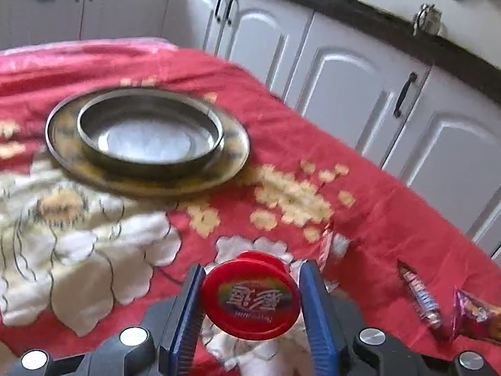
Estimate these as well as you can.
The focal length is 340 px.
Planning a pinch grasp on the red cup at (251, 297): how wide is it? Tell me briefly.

Something like 33 millimetres.

